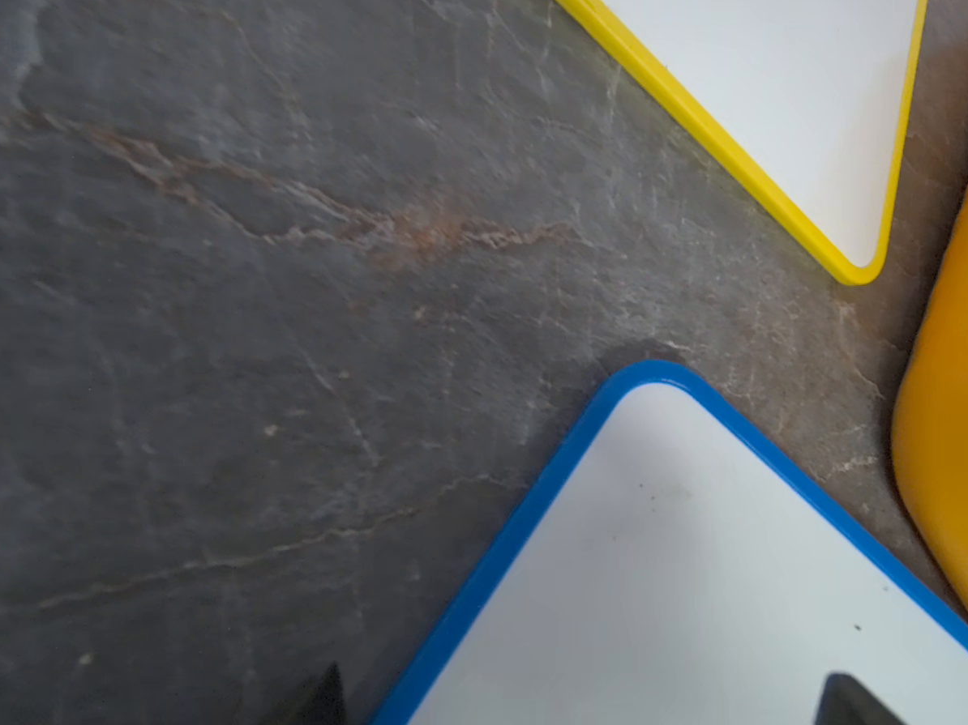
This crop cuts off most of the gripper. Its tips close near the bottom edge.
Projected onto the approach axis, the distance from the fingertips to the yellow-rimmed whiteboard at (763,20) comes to 14.3 cm.
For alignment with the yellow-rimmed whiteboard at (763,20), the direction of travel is right.
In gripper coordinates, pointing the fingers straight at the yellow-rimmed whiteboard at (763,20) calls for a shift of 6.3 cm right and 11.0 cm up.
